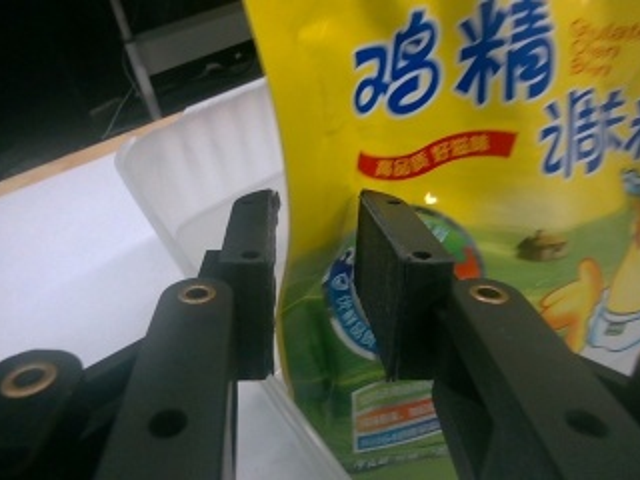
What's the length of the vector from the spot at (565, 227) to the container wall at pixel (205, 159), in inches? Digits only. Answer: 6.6
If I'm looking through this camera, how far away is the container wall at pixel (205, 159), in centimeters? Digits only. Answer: 22.3
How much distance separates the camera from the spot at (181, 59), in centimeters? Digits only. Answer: 157.9
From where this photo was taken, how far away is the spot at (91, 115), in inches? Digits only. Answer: 61.4
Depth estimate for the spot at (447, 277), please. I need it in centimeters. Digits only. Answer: 7.7
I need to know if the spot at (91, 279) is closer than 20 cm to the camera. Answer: no
